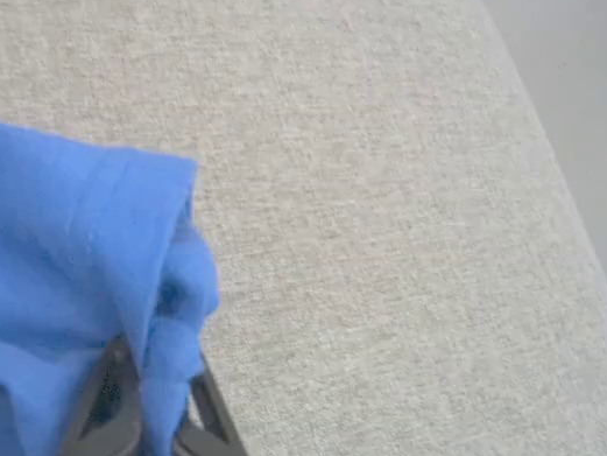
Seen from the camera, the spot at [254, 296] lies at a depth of 0.173 metres.
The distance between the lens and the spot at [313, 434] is 0.167 metres.
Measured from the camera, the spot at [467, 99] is 0.258 metres away.
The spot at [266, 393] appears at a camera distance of 0.163 metres.
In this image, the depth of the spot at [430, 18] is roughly 0.273 metres.
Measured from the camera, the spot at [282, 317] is 0.175 metres away.
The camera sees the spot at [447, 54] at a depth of 0.266 metres.
